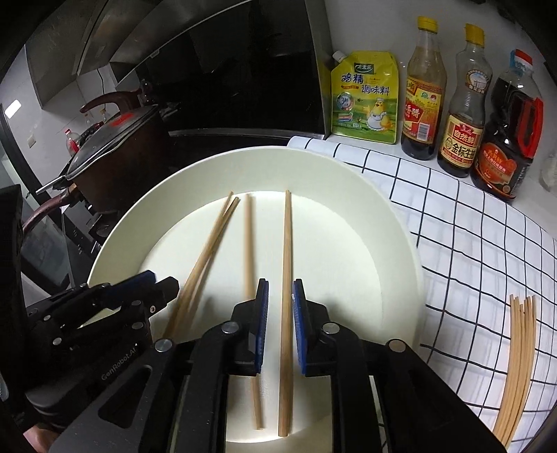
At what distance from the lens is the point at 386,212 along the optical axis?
14.1cm

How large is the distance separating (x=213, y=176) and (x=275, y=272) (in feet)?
0.46

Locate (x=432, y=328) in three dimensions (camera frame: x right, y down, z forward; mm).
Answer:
(141, 83, 147)

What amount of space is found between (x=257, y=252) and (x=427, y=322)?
0.18 metres

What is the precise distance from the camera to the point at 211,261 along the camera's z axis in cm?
20.9

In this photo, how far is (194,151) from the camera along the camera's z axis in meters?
0.46

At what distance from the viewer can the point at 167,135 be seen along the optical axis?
0.28 meters

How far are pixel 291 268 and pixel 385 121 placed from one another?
313 mm

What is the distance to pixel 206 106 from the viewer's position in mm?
445

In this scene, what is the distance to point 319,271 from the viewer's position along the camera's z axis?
18.2cm

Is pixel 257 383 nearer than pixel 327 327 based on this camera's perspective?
No

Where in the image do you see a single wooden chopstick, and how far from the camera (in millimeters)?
[286, 251], 198 millimeters

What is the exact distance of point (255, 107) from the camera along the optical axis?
0.39 metres

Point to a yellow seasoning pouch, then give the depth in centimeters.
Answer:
(363, 101), 30.4 centimeters

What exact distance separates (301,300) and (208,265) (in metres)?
0.13

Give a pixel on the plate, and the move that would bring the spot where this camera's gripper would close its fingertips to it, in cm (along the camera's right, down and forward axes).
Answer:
(390, 244), offset (7.9, -3.2, 1.2)

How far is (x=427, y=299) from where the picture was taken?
0.543 feet

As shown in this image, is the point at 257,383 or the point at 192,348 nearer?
the point at 192,348

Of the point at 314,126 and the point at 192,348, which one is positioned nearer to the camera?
the point at 192,348

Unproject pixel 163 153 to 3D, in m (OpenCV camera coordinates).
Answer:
(-0.175, -0.126, 0.271)
